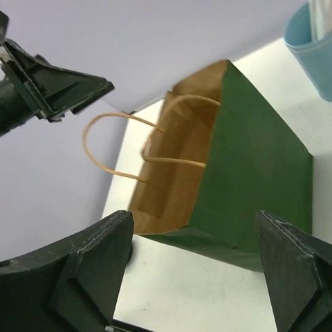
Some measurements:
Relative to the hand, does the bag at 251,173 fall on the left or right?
Right
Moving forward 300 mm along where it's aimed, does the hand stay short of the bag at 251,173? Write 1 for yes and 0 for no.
0
